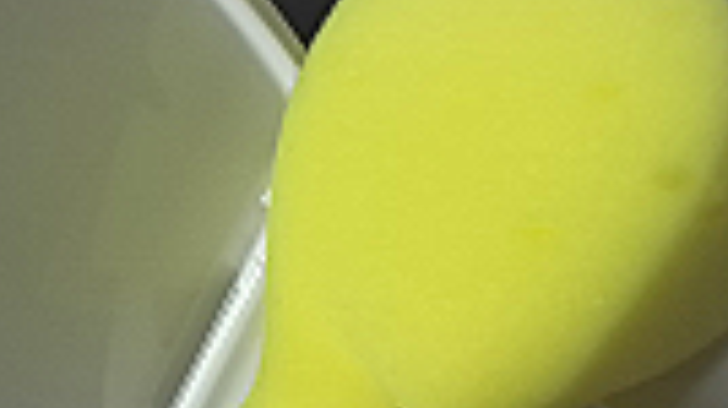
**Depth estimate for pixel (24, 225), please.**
~18.9 centimeters.

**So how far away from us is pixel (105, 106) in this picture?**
~18.4 centimeters.

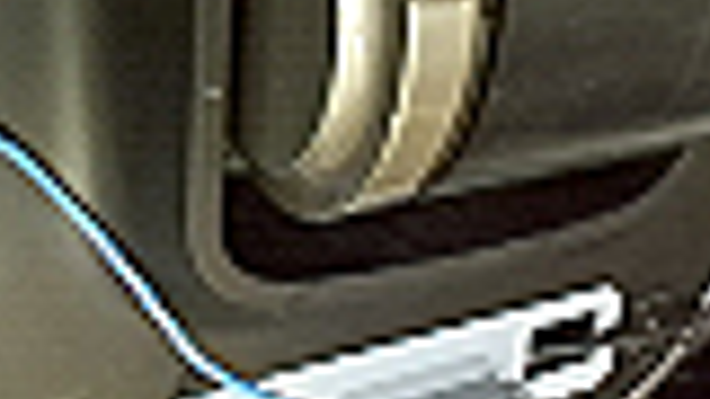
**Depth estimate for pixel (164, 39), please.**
~20.8 centimeters.

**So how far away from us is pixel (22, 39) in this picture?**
~20.8 centimeters.

